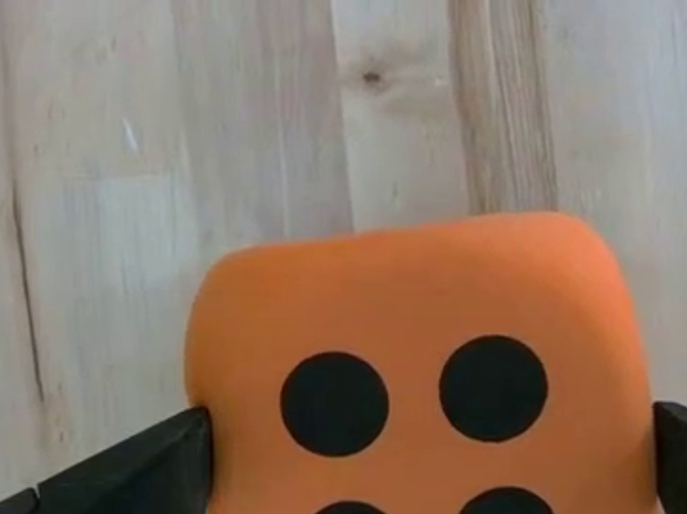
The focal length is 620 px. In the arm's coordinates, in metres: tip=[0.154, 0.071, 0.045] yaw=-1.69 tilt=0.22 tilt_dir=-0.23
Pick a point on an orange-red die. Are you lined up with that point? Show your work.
Orange-red die: at (419, 454)
Going straight down, the gripper lands at: (446, 441)
Error right in the image ≈ -0.006 m
Error up in the image ≈ 0.002 m
Image right, in the arm's axes = (cos(yaw), sin(yaw)) = (cos(-1.69), sin(-1.69)) = (-0.119, -0.993)
Image up, in the arm's axes = (-sin(yaw), cos(yaw)) = (0.993, -0.119)
Move = error right × image right + error up × image up = -0.006 × (-0.119, -0.993) + 0.002 × (0.993, -0.119) = (0.003, 0.006) m
New position = tip + move = (0.154, 0.071) + (0.003, 0.006) = (0.157, 0.077) m
Distance to move = √(0.003² + 0.006²) = 0.007 m
Lined up (within 0.02 m)? 0.007 < 0.02, so yes
